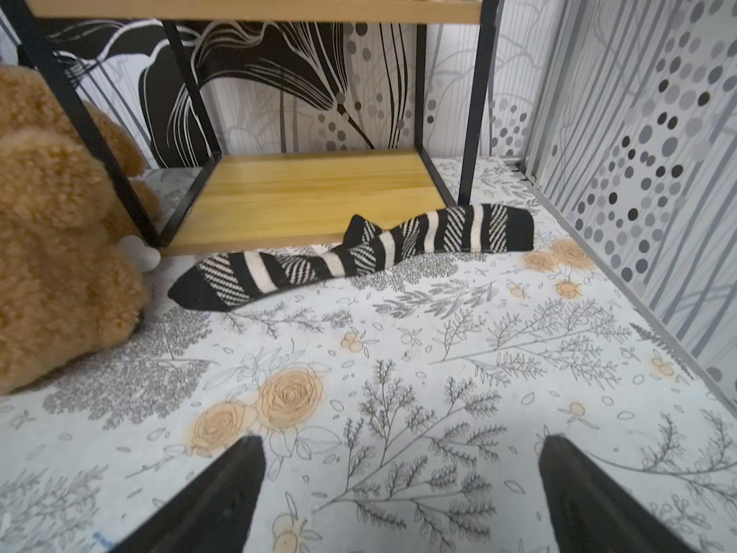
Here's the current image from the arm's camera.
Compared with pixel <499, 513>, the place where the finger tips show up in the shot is higher.
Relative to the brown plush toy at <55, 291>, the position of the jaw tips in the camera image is lower.
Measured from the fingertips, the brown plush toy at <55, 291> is 0.215m away.
